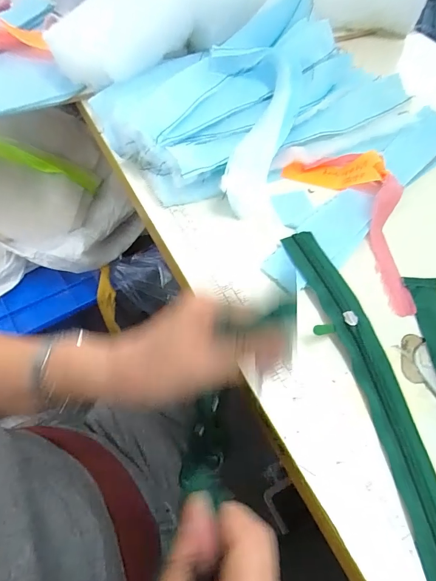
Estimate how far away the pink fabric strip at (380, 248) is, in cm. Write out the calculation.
Edge pixels: (379, 184), (407, 316)
Real size: about 12.4 cm
Size in the image = sqrt((407 - 379)^2 + (316 - 184)^2) = 135 px
Focal length: about 360 px
Depth = focal length * real size / size in the image = 360 * 12.4 / 135 = 33.1 cm
